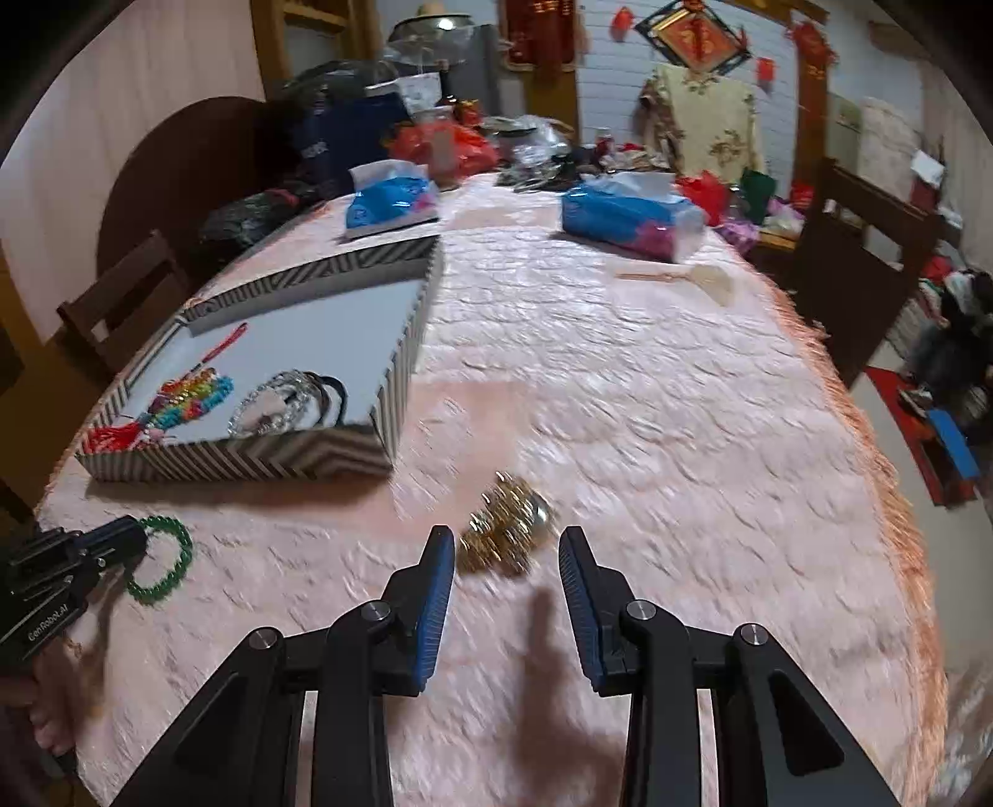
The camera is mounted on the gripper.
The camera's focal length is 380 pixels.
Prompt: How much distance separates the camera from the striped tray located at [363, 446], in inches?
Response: 6.2

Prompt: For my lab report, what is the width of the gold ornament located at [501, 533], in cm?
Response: 2.7

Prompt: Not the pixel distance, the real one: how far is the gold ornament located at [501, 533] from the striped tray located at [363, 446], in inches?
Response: 2.7

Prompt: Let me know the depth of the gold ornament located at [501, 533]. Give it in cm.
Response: 14.2

